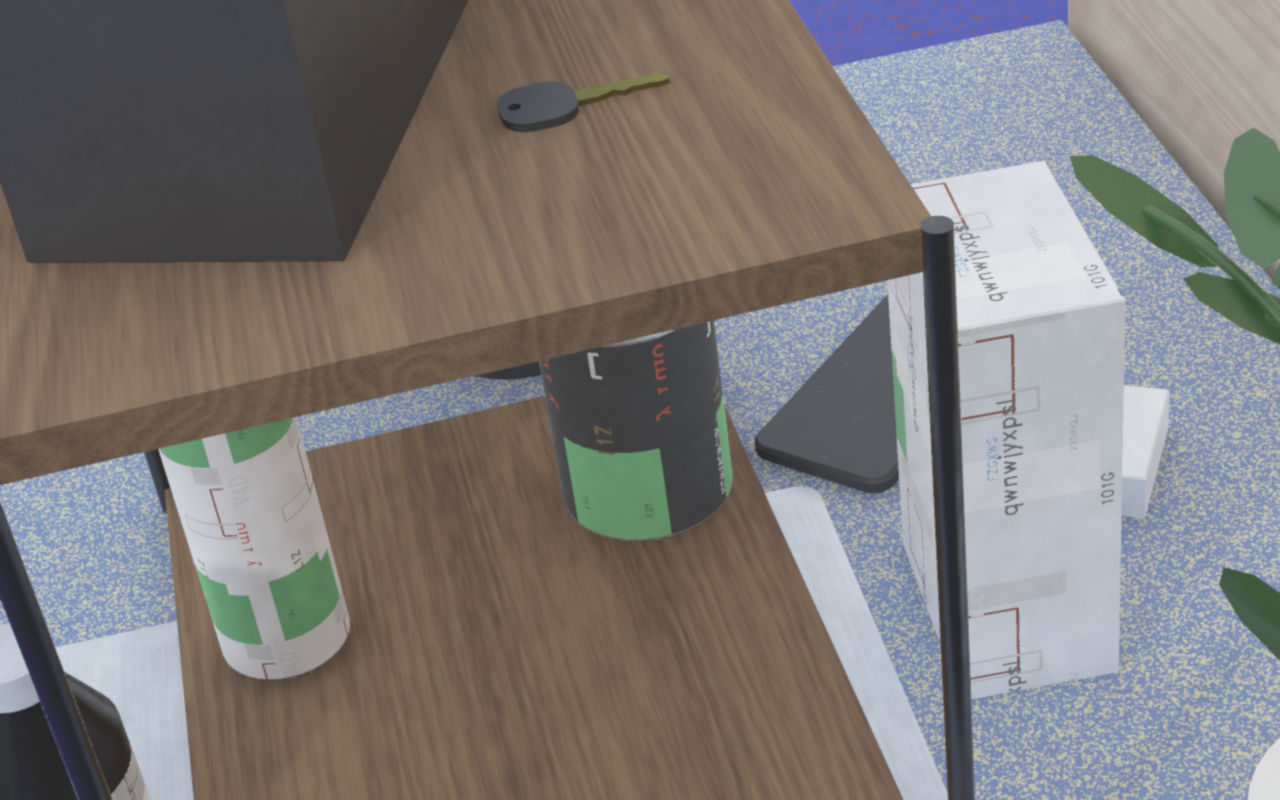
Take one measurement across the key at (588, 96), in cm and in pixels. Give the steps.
Real span ≈ 5.2 cm
Edges: (499, 114), (669, 80)
Span in pixels = √((669 − 499)² + (114 − 80)²) = 173 px
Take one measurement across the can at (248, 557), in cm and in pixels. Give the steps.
Real span ≈ 5.2 cm
Edges: (197, 571), (327, 536)
Span in pixels = √((327 − 197)² + (571 − 536)²) = 135 px
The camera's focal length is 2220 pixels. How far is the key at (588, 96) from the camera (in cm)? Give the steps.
Distance = focal length × real span / span in pixels = 2220 × 5.2 / 173 = 66.7 cm
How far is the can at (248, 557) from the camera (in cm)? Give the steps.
Distance = focal length × real span / span in pixels = 2220 × 5.2 / 135 = 85.5 cm
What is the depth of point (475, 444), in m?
1.006
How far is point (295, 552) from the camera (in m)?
0.860
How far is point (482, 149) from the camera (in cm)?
63.9
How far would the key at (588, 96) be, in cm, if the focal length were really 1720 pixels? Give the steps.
Distance = focal length × real span / span in pixels = 1720 × 5.2 / 173 = 51.7 cm
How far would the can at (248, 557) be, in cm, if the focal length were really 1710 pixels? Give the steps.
Distance = focal length × real span / span in pixels = 1710 × 5.2 / 135 = 65.9 cm
